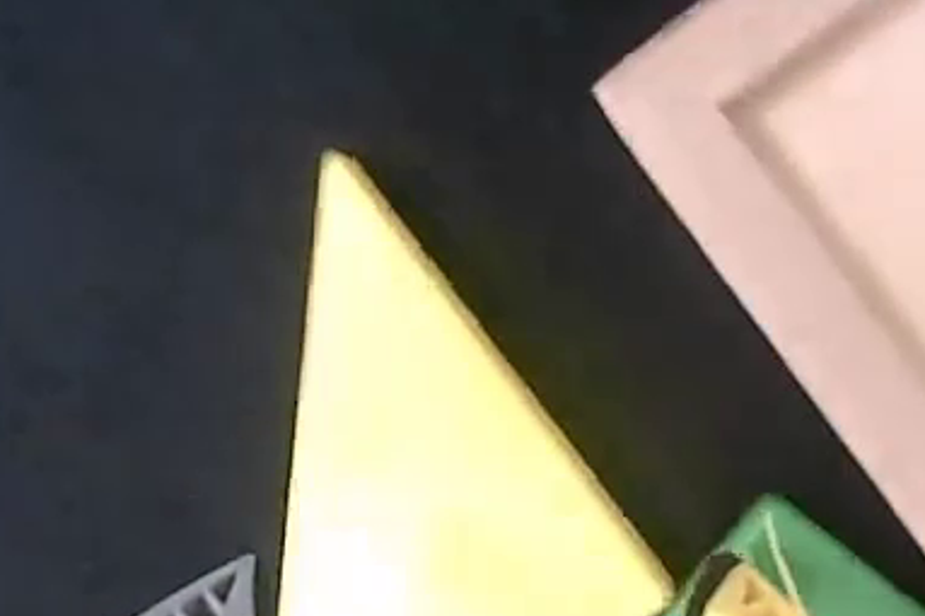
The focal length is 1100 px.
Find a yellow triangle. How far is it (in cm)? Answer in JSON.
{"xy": [462, 566], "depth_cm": 13.3}
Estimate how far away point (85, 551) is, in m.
0.162
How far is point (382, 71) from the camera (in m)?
0.137
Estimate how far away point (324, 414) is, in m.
0.137
